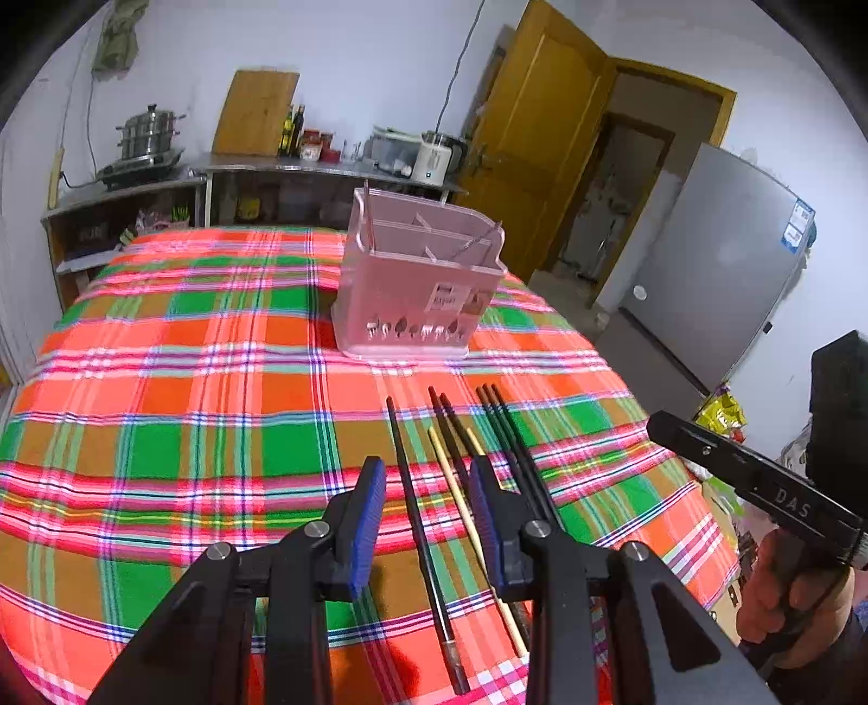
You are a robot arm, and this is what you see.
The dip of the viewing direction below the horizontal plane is 36 deg.
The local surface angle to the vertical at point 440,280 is 1 deg.
